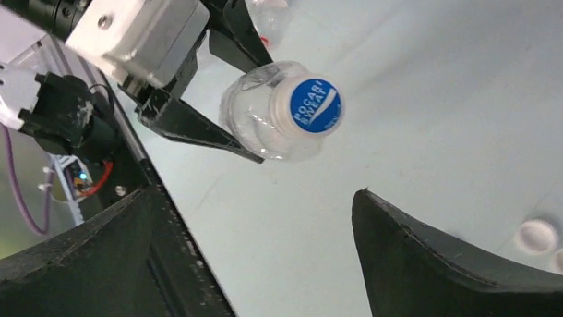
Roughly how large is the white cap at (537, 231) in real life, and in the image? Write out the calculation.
Physical size ≈ 3.3 cm
Endpoints: (537, 219), (537, 254)
Size in the image = 254 - 219 = 35 px
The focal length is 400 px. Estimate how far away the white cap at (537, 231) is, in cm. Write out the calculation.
Distance from the camera = focal length × physical size / size in the image = 400 × 3.3 / 35 = 37.7 cm
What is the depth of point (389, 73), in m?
0.500
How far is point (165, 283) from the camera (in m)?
0.477
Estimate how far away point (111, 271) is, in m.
0.108
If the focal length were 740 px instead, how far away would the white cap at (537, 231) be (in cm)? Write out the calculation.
Distance from the camera = focal length × physical size / size in the image = 740 × 3.3 / 35 = 69.8 cm
